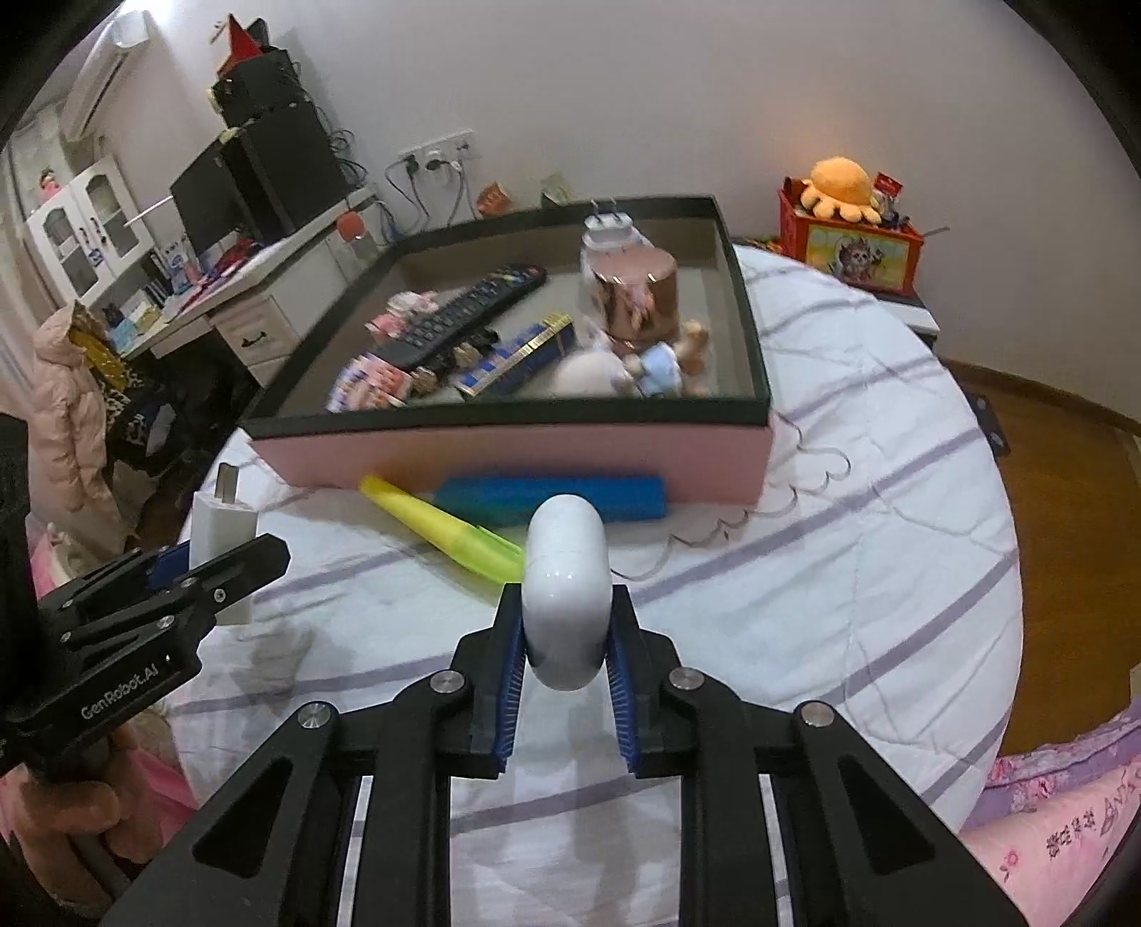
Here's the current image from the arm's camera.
What width must the gripper clear to close on the white earbud case near (566, 582)?
around 20 mm
Please compare the yellow highlighter near (446, 528) and the white earbud case near (566, 582) and say which is nearer to the camera.
the white earbud case
For the log: distance between the yellow highlighter near (446, 528) and the white earbud case near (566, 582)?
around 102 mm
